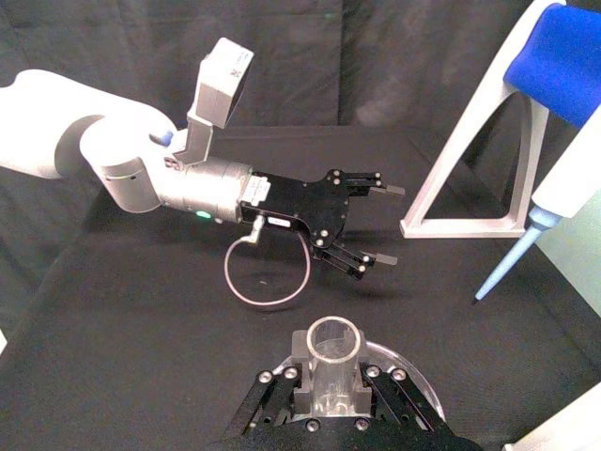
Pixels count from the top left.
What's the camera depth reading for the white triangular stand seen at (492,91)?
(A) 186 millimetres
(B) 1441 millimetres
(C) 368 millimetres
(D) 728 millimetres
(C) 368 millimetres

